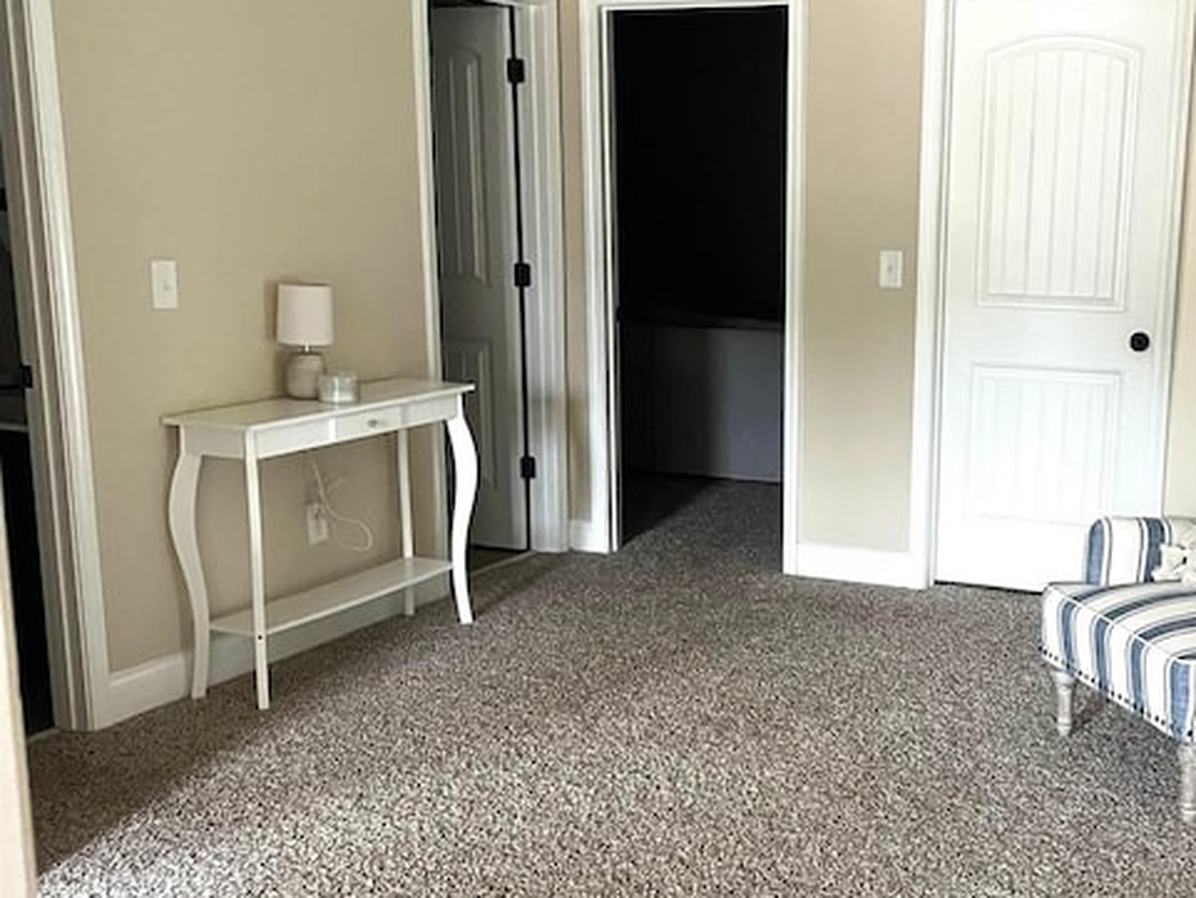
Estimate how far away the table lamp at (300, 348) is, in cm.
441.8
